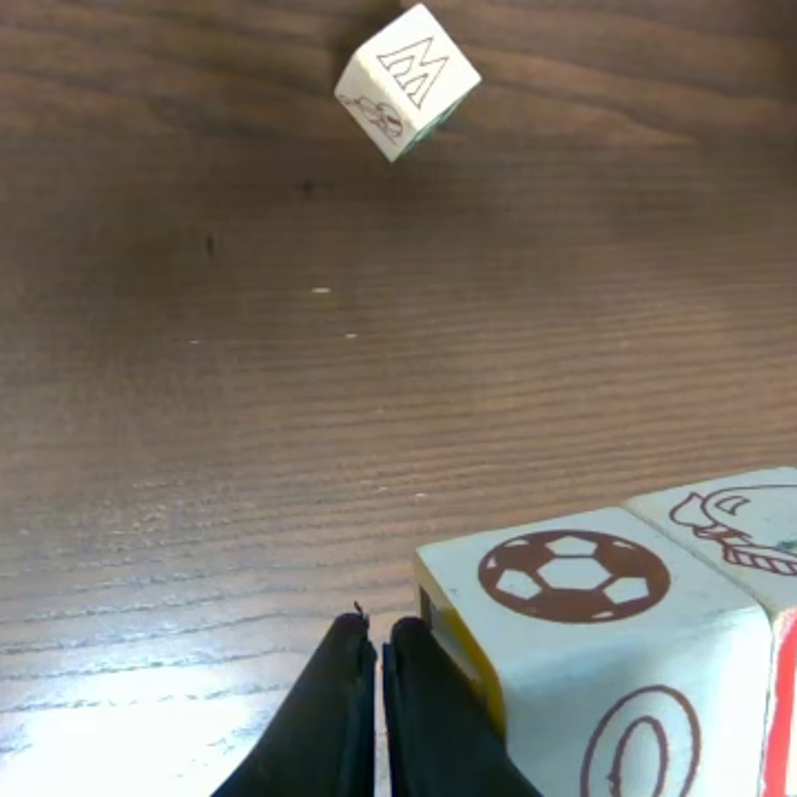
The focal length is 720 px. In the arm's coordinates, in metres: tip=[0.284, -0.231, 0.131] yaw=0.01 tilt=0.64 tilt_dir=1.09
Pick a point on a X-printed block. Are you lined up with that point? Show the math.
X-printed block: at (410, 76)
Where the gripper would land if lowered vertically: (231, 547)
Offset right in the image ≈ 0.044 m
Offset up in the image ≈ 0.144 m
Image right, in the arm's axes = (cos(yaw), sin(yaw)) = (cos(0.01), sin(0.01)) = (1.000, 0.010)
Image up, in the arm's axes = (-sin(yaw), cos(yaw)) = (-0.010, 1.000)
Move = offset right × image right + offset up × image up = 0.044 × (1.000, 0.010) + 0.144 × (-0.010, 1.000) = (0.043, 0.144) m
Goal = tip + move = (0.284, -0.231) + (0.043, 0.144) = (0.327, -0.087) m
Distance to move = √(0.043² + 0.144²) = 0.150 m
Lined up (within 0.02 m)? 0.150 ≥ 0.02, so no
